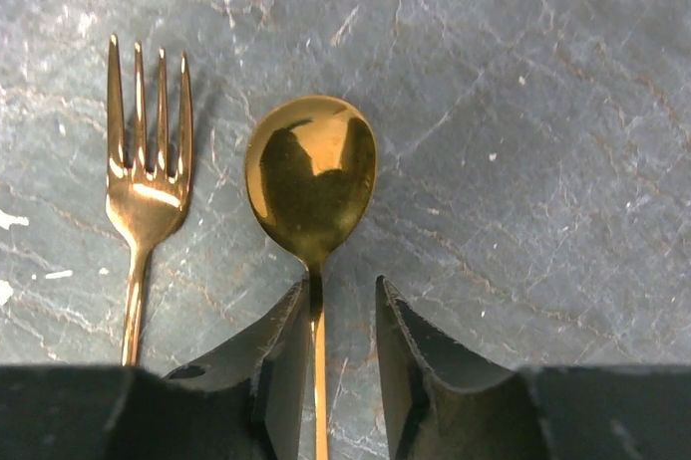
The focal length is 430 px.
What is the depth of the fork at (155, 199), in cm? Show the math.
True size ≈ 2.4 cm
Edge pixels: (106, 199), (189, 200)
Apparent size = sqrt((189 - 106)^2 + (200 - 199)^2) = 83 px
Depth = focal length * true size / apparent size = 430 * 2.4 / 83 = 12.4 cm
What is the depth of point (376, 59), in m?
0.130
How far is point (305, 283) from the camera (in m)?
0.141
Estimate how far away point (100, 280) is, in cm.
13.8
